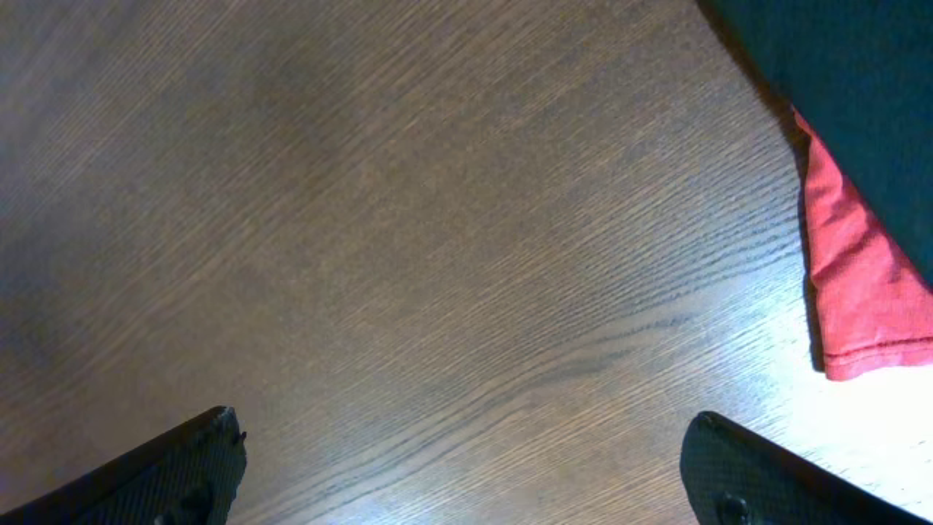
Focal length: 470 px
Which way in the onboard image, up or down, gets the tool pointing at the cloth near column 840, row 53?
up
How far do the arm's fingertips sit from the red garment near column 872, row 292? No need to be exact.
~24 cm
How far ahead along the tool axis is the cloth near column 840, row 53 from the TCP? No need to be exact.
~15 cm
Could you work out how far sideways the hand must move to line up with the cloth near column 840, row 53? No need to be exact.
16 cm right
